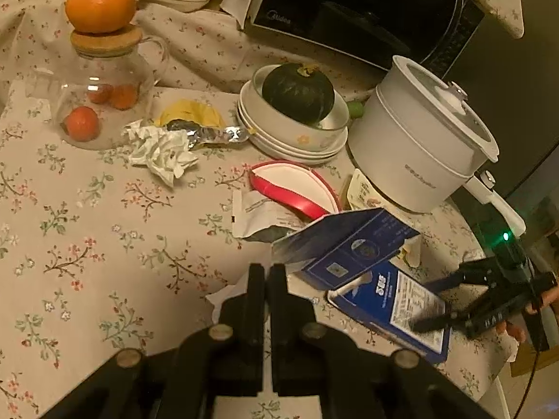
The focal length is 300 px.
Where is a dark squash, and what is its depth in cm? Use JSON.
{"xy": [296, 90], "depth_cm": 36.5}
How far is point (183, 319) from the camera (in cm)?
23.7
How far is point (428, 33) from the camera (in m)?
0.439
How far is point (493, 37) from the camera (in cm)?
53.1
